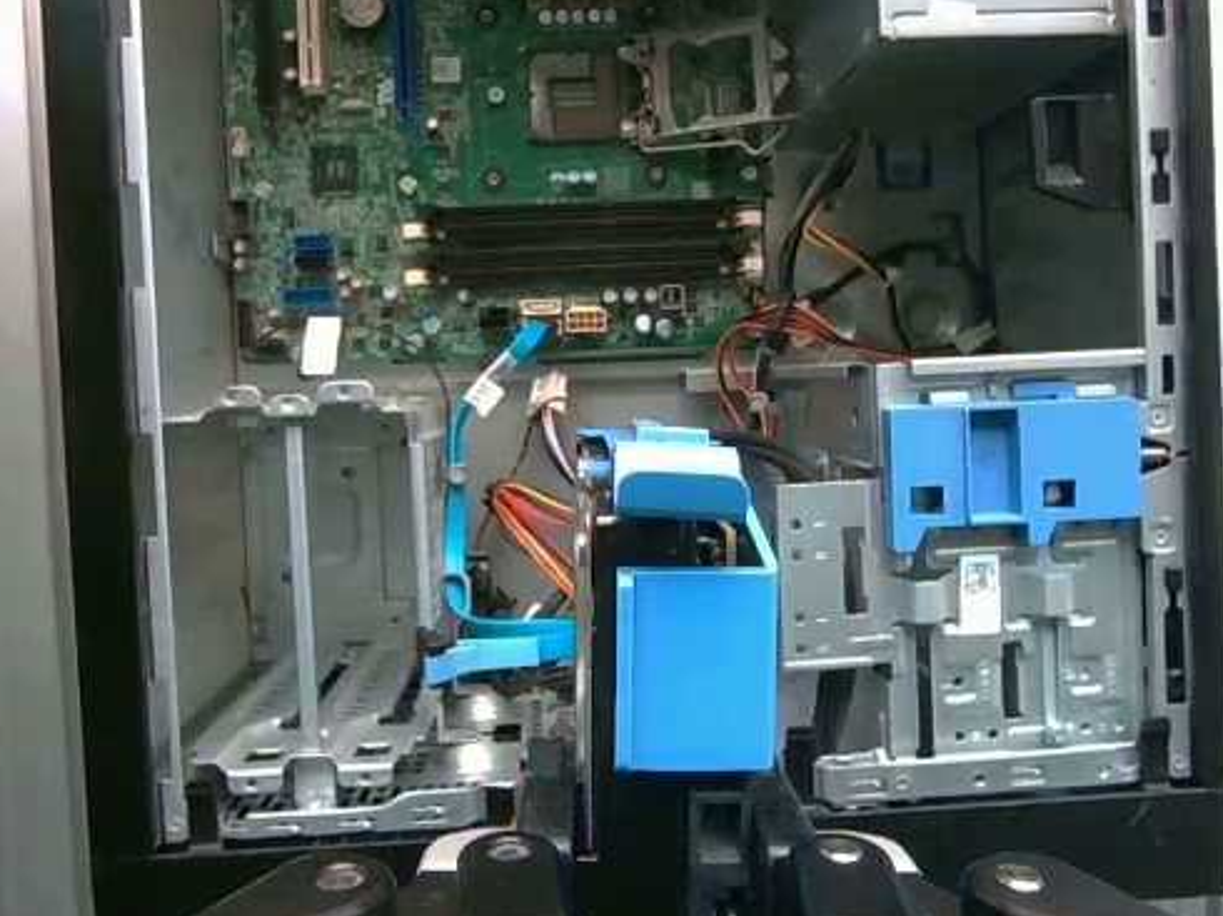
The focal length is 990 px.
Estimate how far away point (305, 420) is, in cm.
31.8
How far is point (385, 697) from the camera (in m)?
0.377
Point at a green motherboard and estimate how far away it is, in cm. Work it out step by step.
Position in the image: (505, 86)
Edges: (225, 96), (782, 84)
Size in pixels = √((782 − 225)² + (96 − 84)²) = 557 px
True size ≈ 25.1 cm
Distance from the camera = focal length × true size ÷ size in pixels = 990 × 25.1 ÷ 557 = 44.6 cm
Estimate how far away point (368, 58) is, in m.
0.450
